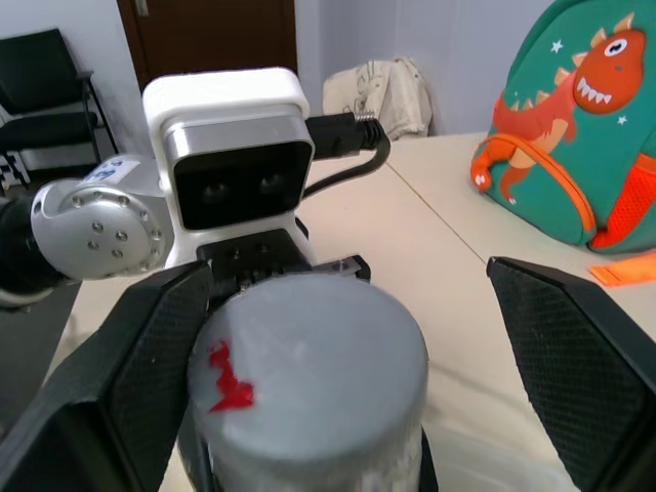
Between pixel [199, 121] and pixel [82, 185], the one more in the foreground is pixel [199, 121].
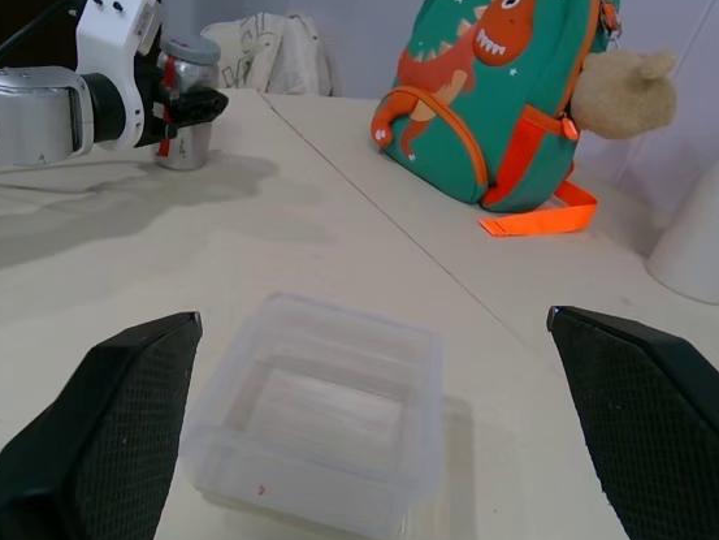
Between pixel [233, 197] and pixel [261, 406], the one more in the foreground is pixel [261, 406].
